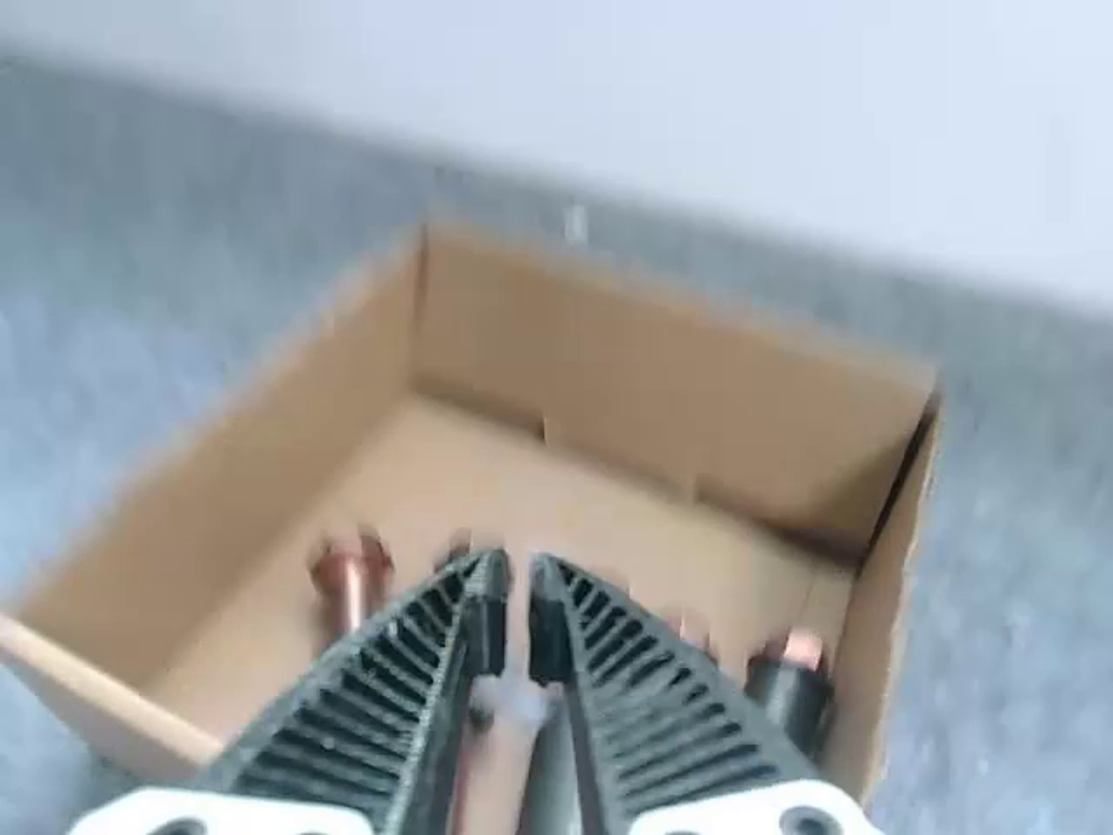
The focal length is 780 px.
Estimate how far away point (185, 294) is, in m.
0.292
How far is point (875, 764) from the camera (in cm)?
13.7
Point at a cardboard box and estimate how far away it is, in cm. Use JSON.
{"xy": [733, 461], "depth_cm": 22.3}
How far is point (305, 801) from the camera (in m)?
0.077
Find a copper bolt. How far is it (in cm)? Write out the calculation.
Location: (350, 573)
Endpoints: (319, 591), (393, 567)
Span in pixels = sqrt((393 - 319)^2 + (591 - 567)^2) = 78 px
Physical span ≈ 1.9 cm
Distance = focal length * physical span / span in pixels = 780 * 1.9 / 78 = 19.0 cm
